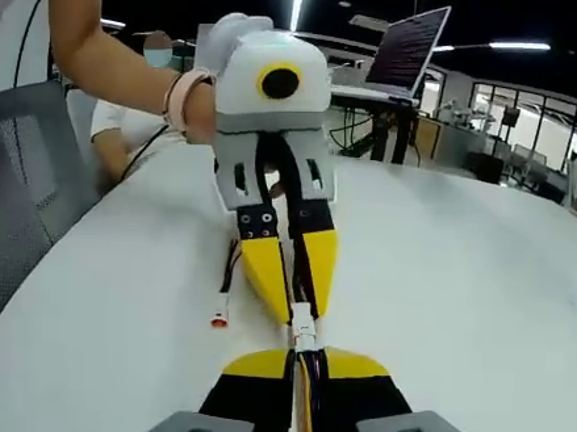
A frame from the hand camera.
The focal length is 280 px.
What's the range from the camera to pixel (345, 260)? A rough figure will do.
The depth of pixel (345, 260) is 240 mm.
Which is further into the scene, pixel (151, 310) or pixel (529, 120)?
Of the pair pixel (151, 310) and pixel (529, 120), the one farther out is pixel (529, 120).
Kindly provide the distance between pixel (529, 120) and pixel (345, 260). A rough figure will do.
The distance of pixel (529, 120) from pixel (345, 260) is about 6235 mm.
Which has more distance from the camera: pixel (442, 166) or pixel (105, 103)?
Between pixel (442, 166) and pixel (105, 103), the one that lies farther from the camera is pixel (442, 166).
